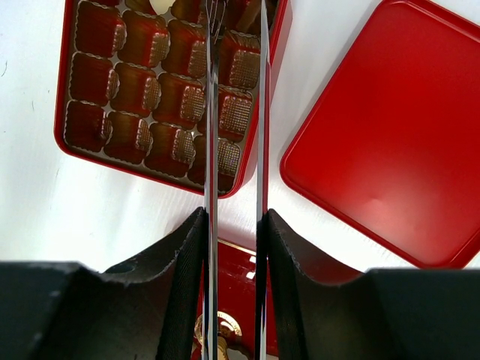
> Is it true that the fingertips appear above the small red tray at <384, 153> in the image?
no
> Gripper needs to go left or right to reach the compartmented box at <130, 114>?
left
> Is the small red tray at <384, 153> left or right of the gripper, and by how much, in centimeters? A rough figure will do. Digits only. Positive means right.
13
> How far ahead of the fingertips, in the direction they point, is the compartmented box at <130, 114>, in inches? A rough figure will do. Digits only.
6
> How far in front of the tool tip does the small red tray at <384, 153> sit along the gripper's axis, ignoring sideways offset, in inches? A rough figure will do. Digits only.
4
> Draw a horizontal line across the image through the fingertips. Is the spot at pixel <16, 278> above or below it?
below
